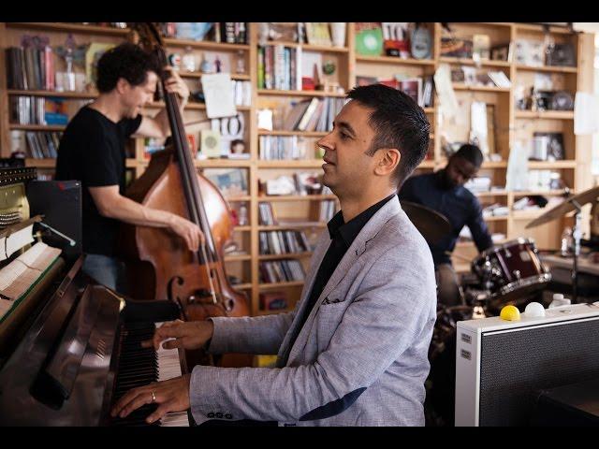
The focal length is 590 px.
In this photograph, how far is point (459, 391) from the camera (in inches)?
60.4

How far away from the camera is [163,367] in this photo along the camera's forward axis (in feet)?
4.86

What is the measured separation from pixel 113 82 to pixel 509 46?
4001 millimetres

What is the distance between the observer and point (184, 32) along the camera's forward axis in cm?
428

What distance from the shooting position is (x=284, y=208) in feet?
16.1

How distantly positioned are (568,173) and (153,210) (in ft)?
15.3

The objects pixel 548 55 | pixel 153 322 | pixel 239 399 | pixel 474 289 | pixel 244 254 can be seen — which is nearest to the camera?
pixel 239 399

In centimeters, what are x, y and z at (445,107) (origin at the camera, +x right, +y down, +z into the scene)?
(128, -103, 513)

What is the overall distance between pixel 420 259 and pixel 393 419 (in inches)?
14.2

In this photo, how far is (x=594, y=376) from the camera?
169 centimetres

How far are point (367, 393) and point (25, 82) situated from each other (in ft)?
11.5

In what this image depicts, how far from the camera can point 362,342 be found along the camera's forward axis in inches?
46.6

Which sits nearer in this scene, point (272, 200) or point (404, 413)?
point (404, 413)

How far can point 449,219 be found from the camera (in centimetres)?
390

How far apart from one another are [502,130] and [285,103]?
2147mm

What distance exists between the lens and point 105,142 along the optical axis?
2479 mm

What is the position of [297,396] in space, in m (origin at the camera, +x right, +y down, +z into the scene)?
(0.00, 0.35, 1.19)

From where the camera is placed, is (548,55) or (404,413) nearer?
(404,413)

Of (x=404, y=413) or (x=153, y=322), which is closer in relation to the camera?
(x=404, y=413)

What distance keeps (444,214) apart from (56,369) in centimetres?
318

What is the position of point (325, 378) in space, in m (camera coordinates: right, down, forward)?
(0.05, 0.31, 1.18)

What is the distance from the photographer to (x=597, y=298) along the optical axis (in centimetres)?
377

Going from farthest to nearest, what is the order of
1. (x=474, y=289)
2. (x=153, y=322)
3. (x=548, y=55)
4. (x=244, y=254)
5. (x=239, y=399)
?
1. (x=548, y=55)
2. (x=244, y=254)
3. (x=474, y=289)
4. (x=153, y=322)
5. (x=239, y=399)
